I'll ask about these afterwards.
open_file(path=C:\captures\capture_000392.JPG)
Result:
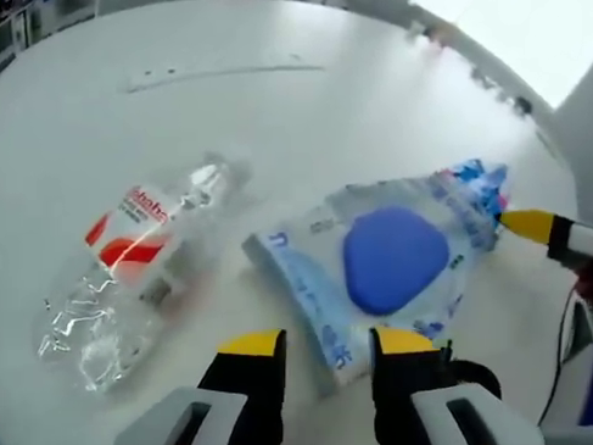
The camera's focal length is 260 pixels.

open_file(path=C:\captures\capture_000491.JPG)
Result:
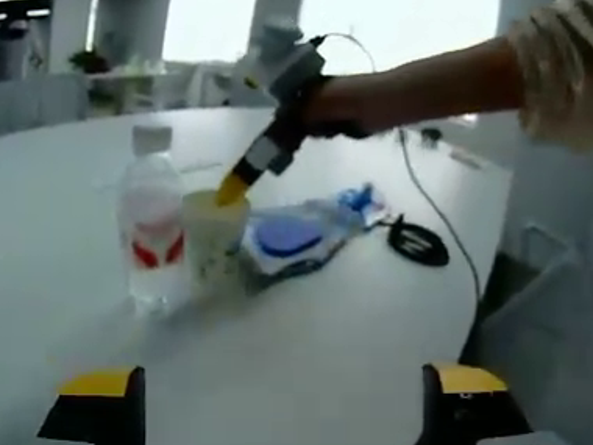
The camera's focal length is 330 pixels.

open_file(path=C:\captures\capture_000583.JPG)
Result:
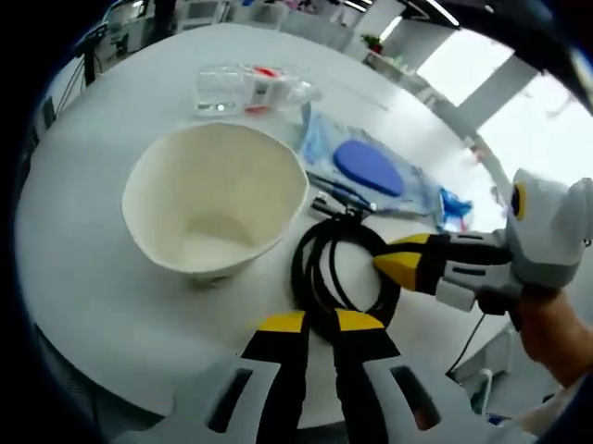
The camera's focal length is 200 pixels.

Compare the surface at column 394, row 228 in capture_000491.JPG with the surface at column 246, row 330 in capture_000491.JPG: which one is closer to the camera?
The surface at column 246, row 330 in capture_000491.JPG.
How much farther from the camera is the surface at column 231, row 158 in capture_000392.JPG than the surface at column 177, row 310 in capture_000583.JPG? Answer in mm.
66 millimeters.
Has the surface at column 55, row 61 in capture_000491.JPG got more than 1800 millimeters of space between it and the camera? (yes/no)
Yes.
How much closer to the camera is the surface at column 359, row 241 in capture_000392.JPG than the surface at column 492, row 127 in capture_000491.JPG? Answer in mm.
1851 millimeters.
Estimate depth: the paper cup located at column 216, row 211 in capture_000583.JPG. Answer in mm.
128 millimeters.
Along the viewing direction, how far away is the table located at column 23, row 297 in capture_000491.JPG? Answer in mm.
254 millimeters.
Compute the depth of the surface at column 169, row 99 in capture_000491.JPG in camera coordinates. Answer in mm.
2954 millimeters.
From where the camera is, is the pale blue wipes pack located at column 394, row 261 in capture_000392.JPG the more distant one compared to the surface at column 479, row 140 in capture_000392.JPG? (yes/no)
No.
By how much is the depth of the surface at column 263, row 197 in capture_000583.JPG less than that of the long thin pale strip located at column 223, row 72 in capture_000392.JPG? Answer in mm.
182 millimeters.
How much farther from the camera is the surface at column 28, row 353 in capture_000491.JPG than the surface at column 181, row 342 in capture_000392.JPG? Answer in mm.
72 millimeters.
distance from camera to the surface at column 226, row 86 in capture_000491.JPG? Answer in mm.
2940 millimeters.
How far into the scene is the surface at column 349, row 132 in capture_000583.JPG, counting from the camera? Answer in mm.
249 millimeters.
